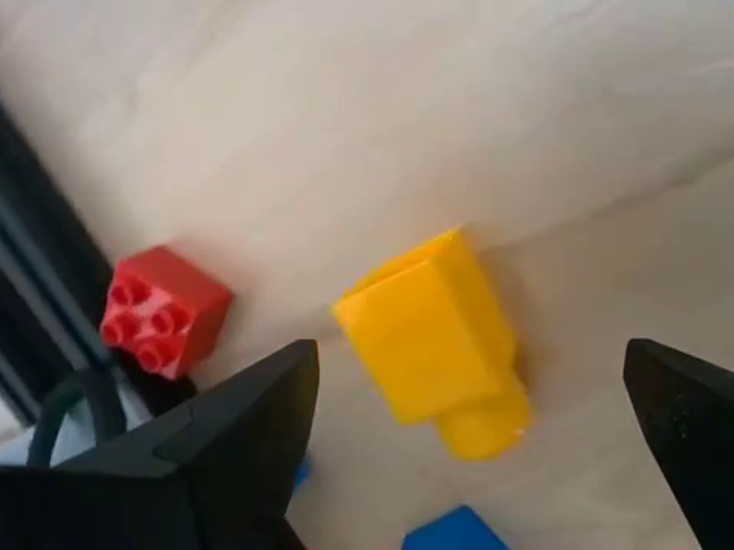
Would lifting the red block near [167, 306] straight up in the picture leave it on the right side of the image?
no
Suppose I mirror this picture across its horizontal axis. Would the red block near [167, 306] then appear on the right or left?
left
